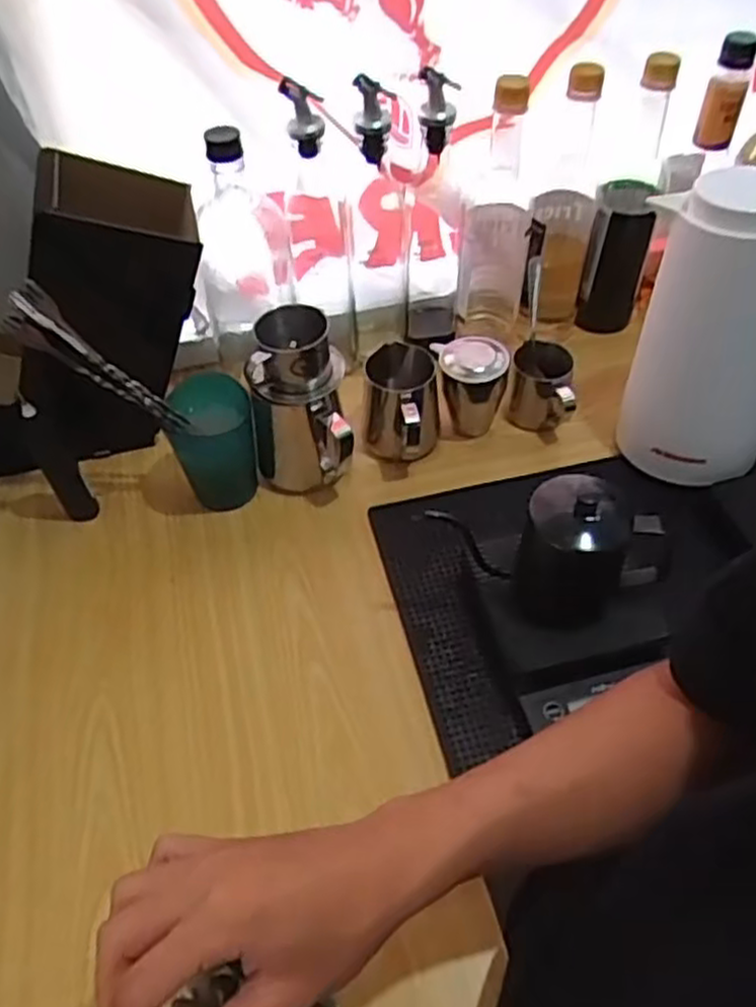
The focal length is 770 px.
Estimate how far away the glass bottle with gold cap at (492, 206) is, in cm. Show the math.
Edges: (511, 74), (485, 334)
Actual span: about 25.7 cm
Span in pixels = sqrt((511 - 485)^2 + (334 - 74)^2) = 261 px
Distance from the camera = focal length * actual span / span in pixels = 770 * 25.7 / 261 = 75.8 cm
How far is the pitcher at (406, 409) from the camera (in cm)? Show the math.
Edges: (403, 341), (403, 464)
Actual span: about 11.5 cm
Span in pixels = 464 - 341 = 123 px
Distance from the camera = focal length * actual span / span in pixels = 770 * 11.5 / 123 = 72.0 cm
